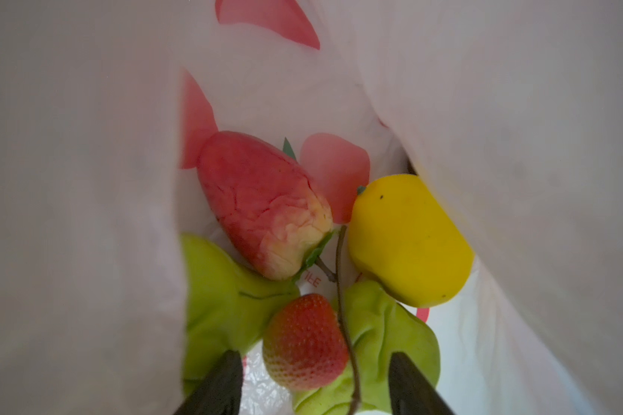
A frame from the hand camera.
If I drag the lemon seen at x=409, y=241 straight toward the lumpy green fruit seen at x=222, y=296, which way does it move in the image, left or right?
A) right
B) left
B
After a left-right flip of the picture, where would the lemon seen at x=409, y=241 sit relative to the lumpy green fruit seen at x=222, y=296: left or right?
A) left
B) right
A
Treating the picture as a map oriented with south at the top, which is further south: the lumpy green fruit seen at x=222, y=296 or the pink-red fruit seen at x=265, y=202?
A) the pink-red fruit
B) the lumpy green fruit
A
